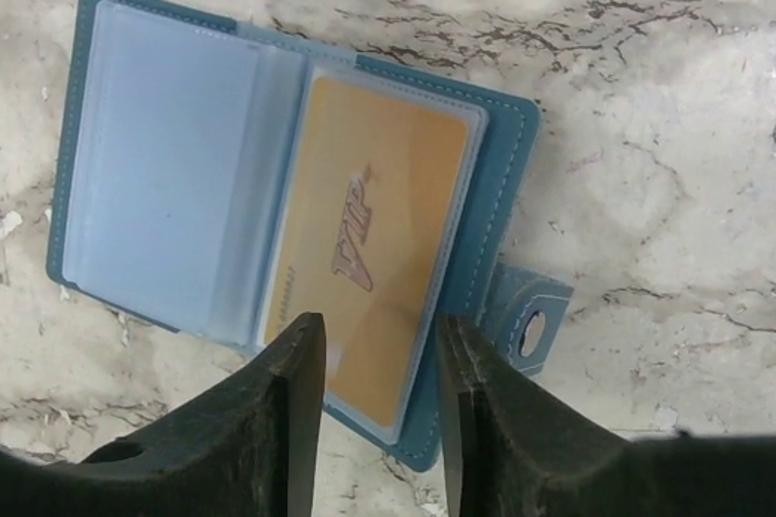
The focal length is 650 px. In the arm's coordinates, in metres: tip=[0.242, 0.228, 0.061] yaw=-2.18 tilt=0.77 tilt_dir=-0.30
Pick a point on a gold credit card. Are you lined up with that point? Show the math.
Gold credit card: at (377, 161)
Where the gripper would land if it went straight down: (405, 306)
Offset right in the picture ≈ -0.009 m
Offset up in the picture ≈ 0.037 m
Picture right, in the arm's axes = (cos(yaw), sin(yaw)) = (cos(-2.18), sin(-2.18)) = (-0.572, -0.820)
Picture up, in the arm's axes = (-sin(yaw), cos(yaw)) = (0.820, -0.572)
Move = offset right · picture right + offset up · picture up = -0.009 · (-0.572, -0.820) + 0.037 · (0.820, -0.572) = (0.035, -0.014) m
Target = tip + move = (0.242, 0.228) + (0.035, -0.014) = (0.277, 0.214) m
Distance to move = √(0.035² + (-0.014)²) = 0.038 m
Lined up (within 0.02 m)? 0.038 ≥ 0.02, so no
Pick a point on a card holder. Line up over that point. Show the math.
Card holder: at (189, 79)
Where the gripper would land if it went straight down: (405, 306)
Offset right in the picture ≈ -0.071 m
Offset up in the picture ≈ 0.061 m
Picture right, in the arm's axes = (cos(yaw), sin(yaw)) = (cos(-2.18), sin(-2.18)) = (-0.572, -0.820)
Picture up, in the arm's axes = (-sin(yaw), cos(yaw)) = (0.820, -0.572)
Move = offset right · picture right + offset up · picture up = -0.071 · (-0.572, -0.820) + 0.061 · (0.820, -0.572) = (0.091, 0.023) m
Target = tip + move = (0.242, 0.228) + (0.091, 0.023) = (0.333, 0.251) m
Distance to move = √(0.091² + 0.023²) = 0.094 m
Already lined up (within 0.02 m)? 0.094 ≥ 0.02, so no
